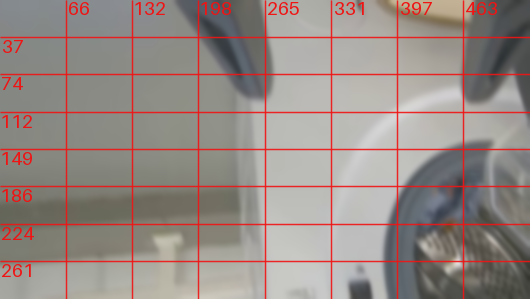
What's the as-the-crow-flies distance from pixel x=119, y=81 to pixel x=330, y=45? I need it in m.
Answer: 0.421
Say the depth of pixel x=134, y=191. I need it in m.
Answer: 1.257
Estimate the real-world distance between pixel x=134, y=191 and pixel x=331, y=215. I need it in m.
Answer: 0.845
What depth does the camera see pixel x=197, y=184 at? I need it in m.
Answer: 1.255
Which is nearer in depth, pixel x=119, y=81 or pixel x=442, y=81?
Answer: pixel x=442, y=81
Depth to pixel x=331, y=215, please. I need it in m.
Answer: 0.495
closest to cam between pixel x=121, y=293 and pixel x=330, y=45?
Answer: pixel x=330, y=45
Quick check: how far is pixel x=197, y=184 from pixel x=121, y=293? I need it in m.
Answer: 0.304
